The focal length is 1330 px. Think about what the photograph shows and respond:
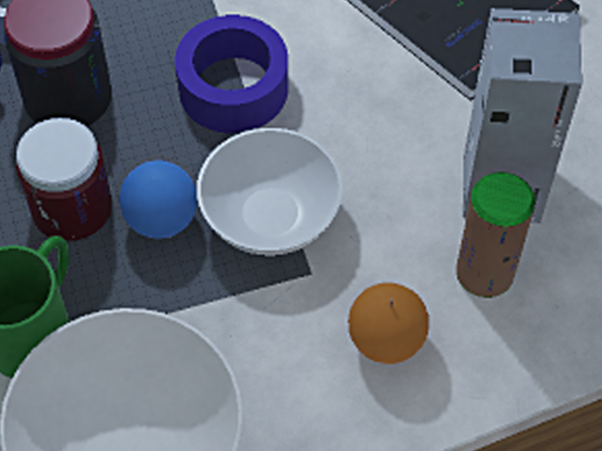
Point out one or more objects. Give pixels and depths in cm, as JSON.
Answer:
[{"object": "jar", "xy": [58, 54], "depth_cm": 120.0}, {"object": "bowl", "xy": [121, 423], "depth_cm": 114.3}]

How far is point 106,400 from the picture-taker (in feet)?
3.774

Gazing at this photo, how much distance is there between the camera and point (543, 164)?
45.94 inches

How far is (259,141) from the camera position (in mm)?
1255

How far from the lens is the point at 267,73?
4.199 ft

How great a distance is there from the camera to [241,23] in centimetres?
131.1

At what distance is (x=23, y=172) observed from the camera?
1.160 meters
